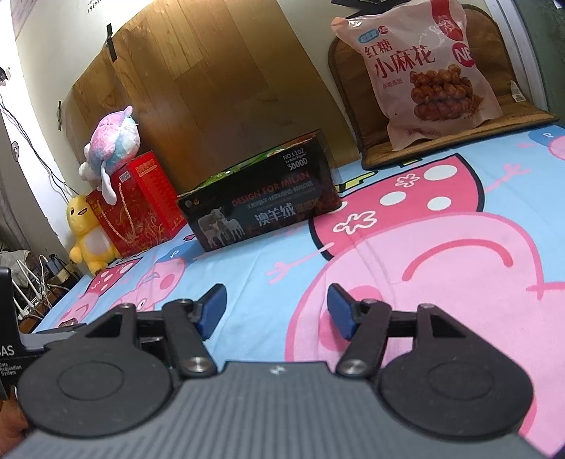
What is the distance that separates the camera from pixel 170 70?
0.445 m

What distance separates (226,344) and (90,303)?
0.410 meters

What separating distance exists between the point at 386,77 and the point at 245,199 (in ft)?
0.896

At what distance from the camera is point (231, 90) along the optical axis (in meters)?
0.443

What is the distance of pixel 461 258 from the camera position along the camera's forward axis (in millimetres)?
138

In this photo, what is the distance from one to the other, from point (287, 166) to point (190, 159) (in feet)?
1.152

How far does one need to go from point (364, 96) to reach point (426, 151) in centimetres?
17.7

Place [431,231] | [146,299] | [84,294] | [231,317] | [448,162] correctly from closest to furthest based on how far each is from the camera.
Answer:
[431,231] < [231,317] < [448,162] < [146,299] < [84,294]

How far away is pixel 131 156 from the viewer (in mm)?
510

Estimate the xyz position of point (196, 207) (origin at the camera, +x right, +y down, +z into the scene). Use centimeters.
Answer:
(-10.2, -2.5, 33.2)

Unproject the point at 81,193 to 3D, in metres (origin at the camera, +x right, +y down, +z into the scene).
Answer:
(-0.665, -0.114, 0.716)

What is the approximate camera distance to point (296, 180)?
0.286 metres

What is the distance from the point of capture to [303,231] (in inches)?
11.03

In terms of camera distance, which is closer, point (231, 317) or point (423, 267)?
point (423, 267)

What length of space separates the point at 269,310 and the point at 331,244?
0.082 metres

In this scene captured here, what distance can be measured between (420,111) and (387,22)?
0.481 feet

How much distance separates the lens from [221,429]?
0.120ft

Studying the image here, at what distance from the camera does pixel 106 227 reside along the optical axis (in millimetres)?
574

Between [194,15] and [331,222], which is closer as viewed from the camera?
[331,222]

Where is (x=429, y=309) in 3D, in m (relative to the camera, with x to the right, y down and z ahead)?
(0.057, 0.031, 0.082)

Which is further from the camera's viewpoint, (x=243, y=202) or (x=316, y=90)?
(x=316, y=90)

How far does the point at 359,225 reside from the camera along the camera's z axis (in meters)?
0.235

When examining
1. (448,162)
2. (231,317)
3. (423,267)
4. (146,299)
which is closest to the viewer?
(423,267)
